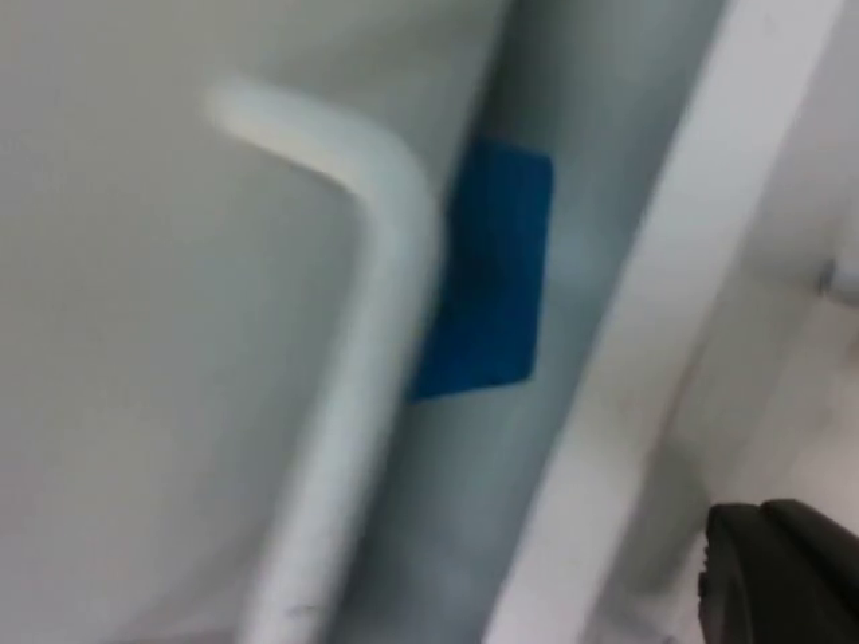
<question>Edge to edge, how wide is the blue block @ <490, 269> (centimeters)? Answer in a sentence.</question>
<answer>The physical width of the blue block @ <490, 269> comes out to 2.2 cm.</answer>
<question>Depth reading at the blue block @ <490, 269> (centimeters)? Answer in a sentence.</question>
<answer>The camera is separated from the blue block @ <490, 269> by 18.3 cm.</answer>
<question>I'd like the real length of the blue block @ <490, 269>, please. Answer in centimeters. Answer in a sentence.</question>
<answer>Taking its longest dimension, the blue block @ <490, 269> measures about 5.5 cm.</answer>
